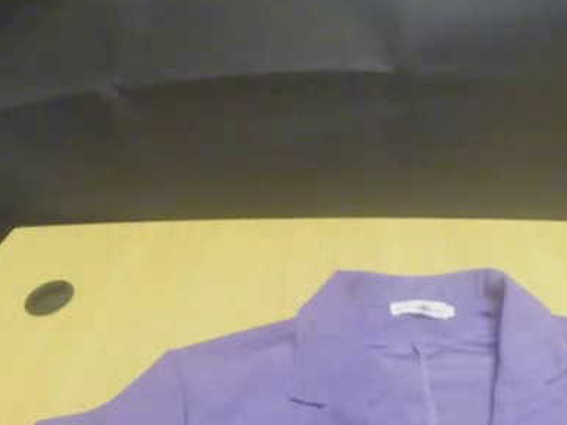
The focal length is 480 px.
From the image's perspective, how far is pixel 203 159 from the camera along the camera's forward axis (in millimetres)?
522

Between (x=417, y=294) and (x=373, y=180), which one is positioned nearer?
(x=417, y=294)

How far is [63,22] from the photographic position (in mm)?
445

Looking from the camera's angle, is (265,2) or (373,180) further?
(373,180)

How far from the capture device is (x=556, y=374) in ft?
0.94

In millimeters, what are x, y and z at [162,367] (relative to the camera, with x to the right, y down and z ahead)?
(-93, 131, 330)

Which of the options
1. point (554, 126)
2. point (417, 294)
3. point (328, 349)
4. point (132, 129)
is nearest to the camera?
point (328, 349)

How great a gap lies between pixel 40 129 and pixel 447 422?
55.8 centimetres

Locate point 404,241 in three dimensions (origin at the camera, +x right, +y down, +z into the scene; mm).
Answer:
(130, 34, 492)

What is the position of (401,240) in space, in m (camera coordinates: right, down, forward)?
(0.126, 0.032, 0.493)

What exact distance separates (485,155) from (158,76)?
361 millimetres

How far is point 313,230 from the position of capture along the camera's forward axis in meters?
0.53

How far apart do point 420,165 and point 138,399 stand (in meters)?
0.38

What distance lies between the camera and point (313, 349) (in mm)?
326

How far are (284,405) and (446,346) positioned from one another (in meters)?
0.14

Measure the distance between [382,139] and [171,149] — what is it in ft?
0.76

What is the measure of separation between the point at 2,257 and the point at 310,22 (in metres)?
0.48

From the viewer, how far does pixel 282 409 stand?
29.1cm

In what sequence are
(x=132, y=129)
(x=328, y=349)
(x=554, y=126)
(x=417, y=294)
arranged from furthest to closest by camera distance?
(x=132, y=129) > (x=554, y=126) > (x=417, y=294) > (x=328, y=349)

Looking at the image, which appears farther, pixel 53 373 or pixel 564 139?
pixel 564 139

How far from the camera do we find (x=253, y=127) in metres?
0.49

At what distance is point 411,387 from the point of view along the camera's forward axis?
30.7 cm

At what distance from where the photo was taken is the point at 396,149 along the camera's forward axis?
1.595 ft
